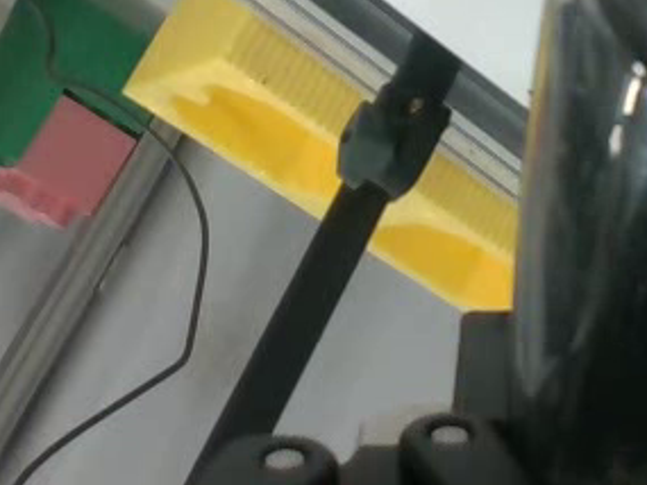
1. Say how far the spot at (232, 57) is from the spot at (125, 44). Measure in metres.
1.57 metres.
2. Estimate how far the spot at (123, 372) lies from the spot at (248, 239) in the physical scene. Measure in metres.
0.27 metres.
3. Which one is deeper in the image, the spot at (123, 372) or the spot at (400, 128)?
The spot at (123, 372).
4. Camera distance of the spot at (171, 73) in metres?
0.75 metres.
5. i need the depth for the spot at (125, 44)
Measure in metres.
2.22 metres.
6. Depth of the spot at (232, 57) from the viewer in metres?
0.69 metres.
